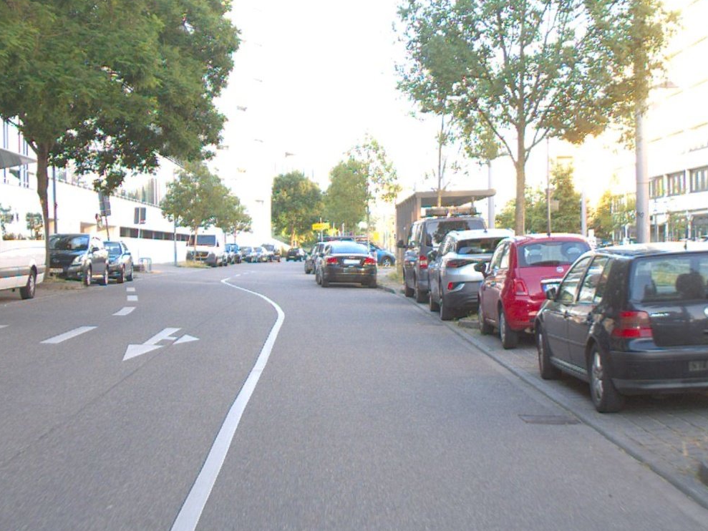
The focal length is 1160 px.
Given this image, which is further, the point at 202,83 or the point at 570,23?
the point at 202,83

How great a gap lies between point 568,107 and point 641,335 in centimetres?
906

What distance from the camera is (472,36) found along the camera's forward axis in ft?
60.5

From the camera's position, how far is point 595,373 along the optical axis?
10.5m

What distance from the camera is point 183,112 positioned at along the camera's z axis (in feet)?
116

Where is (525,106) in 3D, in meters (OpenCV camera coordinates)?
(2.97, -2.62, 20.01)

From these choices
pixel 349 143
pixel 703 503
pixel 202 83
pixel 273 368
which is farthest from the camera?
pixel 349 143

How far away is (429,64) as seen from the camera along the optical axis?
18311 mm

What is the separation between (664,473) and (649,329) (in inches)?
84.6

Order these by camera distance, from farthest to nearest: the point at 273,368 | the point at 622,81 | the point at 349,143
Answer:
the point at 349,143, the point at 622,81, the point at 273,368

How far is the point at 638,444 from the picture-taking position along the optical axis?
8627 millimetres

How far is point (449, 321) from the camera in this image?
2122 centimetres

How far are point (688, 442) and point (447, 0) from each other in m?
12.9

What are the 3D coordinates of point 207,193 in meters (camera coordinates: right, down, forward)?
(-9.22, -4.31, 72.70)

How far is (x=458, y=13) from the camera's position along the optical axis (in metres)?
18.4

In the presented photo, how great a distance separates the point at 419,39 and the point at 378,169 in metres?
40.2

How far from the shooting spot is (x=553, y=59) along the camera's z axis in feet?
59.4

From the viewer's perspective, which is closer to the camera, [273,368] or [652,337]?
[652,337]

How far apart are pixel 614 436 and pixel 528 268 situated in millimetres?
6982

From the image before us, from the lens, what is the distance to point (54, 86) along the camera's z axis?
63.4 feet

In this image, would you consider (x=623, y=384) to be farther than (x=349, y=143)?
No

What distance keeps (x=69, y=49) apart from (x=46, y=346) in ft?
20.6

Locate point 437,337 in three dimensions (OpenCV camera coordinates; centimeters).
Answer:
(131, 108, 1823)
